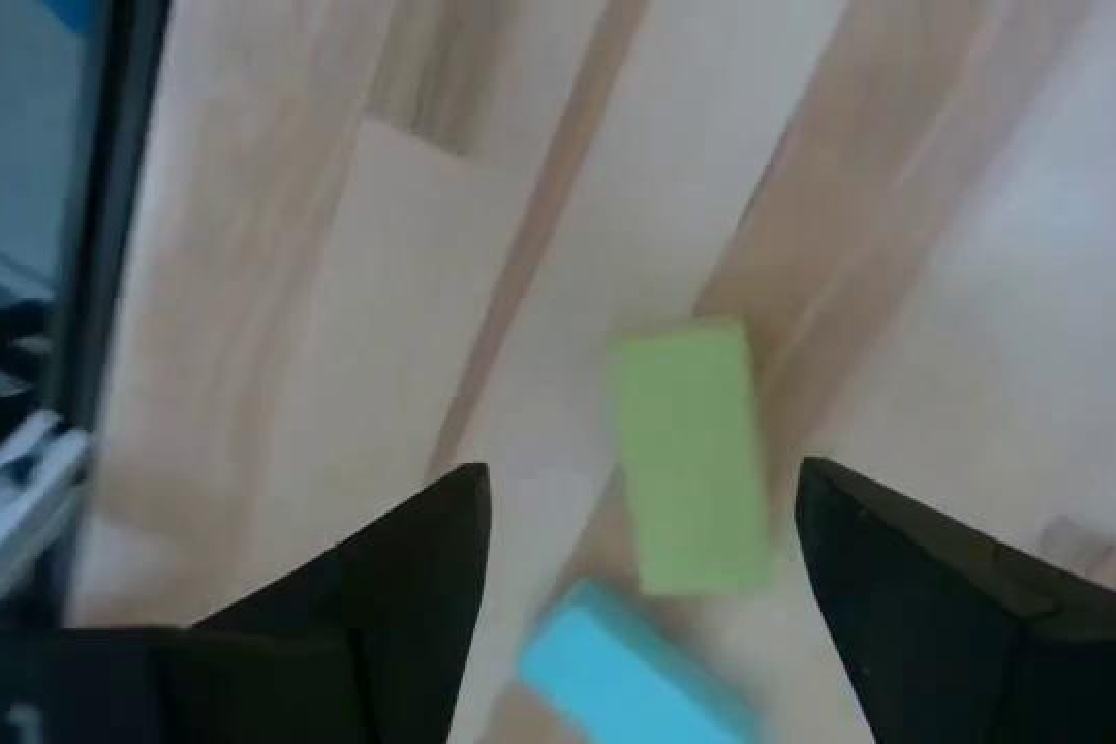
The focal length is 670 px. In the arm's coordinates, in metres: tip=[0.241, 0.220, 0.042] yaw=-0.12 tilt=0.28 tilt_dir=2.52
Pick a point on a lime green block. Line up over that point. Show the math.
Lime green block: pixel (680, 373)
Where the gripper would land: (665, 449)
Error right in the picture ≈ 0.002 m
Error up in the picture ≈ 0.015 m
Picture right, in the arm's axes = (cos(yaw), sin(yaw)) = (cos(-0.12), sin(-0.12)) = (0.993, -0.120)
Picture up, in the arm's axes = (-sin(yaw), cos(yaw)) = (0.120, 0.993)
Move = error right × picture right + error up × picture up = 0.002 × (0.993, -0.120) + 0.015 × (0.120, 0.993) = (0.004, 0.015) m
Target = tip + move = (0.241, 0.220) + (0.004, 0.015) = (0.245, 0.235) m
Distance to move = √(0.004² + 0.015²) = 0.016 m
Lined up to begin with (within 0.02 m)? 0.016 < 0.02, so yes
